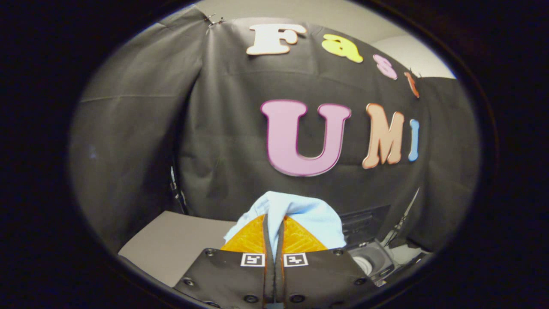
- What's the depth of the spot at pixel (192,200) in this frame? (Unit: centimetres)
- Its depth is about 45.0 cm.
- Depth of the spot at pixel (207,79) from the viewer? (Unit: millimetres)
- It's roughly 379 mm from the lens.
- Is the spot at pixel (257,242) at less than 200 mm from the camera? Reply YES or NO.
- YES.
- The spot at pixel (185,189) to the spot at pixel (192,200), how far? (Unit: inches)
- About 2.3 in apart.
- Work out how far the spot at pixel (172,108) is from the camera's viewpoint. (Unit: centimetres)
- Depth: 30.1 cm.
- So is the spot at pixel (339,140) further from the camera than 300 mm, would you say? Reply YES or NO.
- YES.
